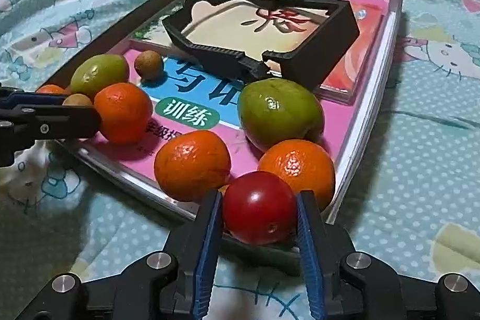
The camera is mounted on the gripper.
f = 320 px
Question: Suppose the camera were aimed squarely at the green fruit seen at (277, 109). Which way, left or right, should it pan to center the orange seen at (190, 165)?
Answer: left

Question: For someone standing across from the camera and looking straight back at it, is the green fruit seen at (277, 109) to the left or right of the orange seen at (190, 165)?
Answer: left

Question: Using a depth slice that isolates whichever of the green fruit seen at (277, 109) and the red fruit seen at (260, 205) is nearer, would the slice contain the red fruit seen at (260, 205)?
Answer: yes

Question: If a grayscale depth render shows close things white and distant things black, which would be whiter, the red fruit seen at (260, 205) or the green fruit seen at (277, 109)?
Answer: the red fruit

